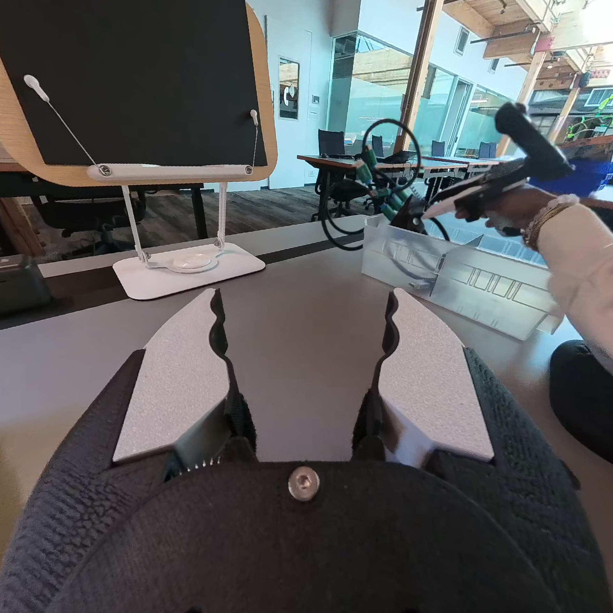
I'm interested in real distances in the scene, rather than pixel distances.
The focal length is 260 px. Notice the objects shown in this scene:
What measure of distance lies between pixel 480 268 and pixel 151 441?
39.6 centimetres

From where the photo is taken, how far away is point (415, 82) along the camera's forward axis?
12.341ft

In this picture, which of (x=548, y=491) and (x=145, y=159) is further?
(x=145, y=159)

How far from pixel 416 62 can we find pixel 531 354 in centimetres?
502.0

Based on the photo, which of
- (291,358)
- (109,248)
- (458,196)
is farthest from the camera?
(109,248)

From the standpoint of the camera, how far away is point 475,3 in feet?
14.799

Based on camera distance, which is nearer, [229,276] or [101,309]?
[101,309]

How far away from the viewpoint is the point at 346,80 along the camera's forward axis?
4.689m

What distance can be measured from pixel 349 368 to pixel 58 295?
410 mm

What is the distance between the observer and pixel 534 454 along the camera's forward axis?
58 millimetres

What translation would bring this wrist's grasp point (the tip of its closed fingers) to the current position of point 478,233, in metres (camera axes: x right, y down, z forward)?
(0.331, -0.129, 0.349)

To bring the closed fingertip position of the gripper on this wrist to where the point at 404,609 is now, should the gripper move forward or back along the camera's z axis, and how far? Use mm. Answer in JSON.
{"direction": "back", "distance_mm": 107}

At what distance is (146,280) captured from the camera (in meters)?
0.405

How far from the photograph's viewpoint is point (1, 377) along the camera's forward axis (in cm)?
24.1

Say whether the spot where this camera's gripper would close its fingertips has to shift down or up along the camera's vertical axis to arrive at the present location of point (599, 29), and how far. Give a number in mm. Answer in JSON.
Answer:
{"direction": "up", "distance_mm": 4857}

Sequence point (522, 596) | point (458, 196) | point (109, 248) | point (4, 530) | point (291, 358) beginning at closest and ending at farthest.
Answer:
point (522, 596) → point (4, 530) → point (291, 358) → point (458, 196) → point (109, 248)

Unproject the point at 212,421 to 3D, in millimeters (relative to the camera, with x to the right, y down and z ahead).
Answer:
(-24, 29, 65)

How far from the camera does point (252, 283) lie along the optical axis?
0.431m

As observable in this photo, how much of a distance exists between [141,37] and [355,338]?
0.443 metres

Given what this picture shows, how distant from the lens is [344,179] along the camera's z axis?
10.148 ft

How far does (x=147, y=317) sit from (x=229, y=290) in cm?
11.7

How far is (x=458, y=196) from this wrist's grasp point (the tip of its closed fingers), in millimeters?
394

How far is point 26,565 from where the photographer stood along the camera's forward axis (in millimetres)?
43

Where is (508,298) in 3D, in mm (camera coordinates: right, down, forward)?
(263, -10, 336)

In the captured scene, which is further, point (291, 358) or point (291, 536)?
point (291, 358)

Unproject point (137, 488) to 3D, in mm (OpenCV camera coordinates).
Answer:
(-34, 37, 52)

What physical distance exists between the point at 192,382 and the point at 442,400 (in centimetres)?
7.0
